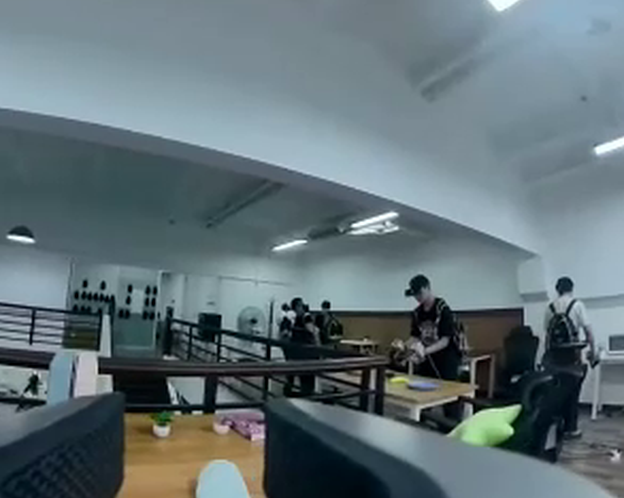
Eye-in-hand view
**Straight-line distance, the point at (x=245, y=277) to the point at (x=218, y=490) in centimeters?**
648

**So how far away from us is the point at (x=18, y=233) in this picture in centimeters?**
403

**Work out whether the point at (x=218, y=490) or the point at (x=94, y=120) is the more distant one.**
point at (x=94, y=120)

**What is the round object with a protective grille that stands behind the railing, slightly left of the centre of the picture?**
It appears to be an electric fan.

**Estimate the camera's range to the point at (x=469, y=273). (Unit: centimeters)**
545

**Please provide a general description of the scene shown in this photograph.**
The photograph shows a spacious indoor room with white walls, ceiling lights, dark railings and several wooden tables. A person in a dark cap and dark T-shirt stands at a table handling something, while other people, some wearing backpacks, stand farther back and to the right. Dark gripper-like shapes occupy the lower foreground.

